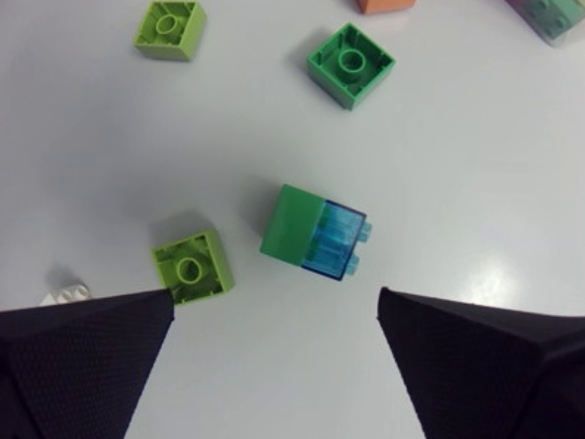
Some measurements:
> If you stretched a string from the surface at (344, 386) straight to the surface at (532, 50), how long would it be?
about 245 mm
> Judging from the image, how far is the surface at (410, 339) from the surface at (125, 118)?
about 188 mm
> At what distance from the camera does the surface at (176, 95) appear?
about 176 mm
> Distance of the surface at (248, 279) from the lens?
about 176 mm
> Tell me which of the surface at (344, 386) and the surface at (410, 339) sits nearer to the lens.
the surface at (410, 339)
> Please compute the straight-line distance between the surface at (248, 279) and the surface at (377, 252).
about 70 mm
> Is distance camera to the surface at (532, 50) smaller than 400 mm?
yep
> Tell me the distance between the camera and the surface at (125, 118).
about 179 mm
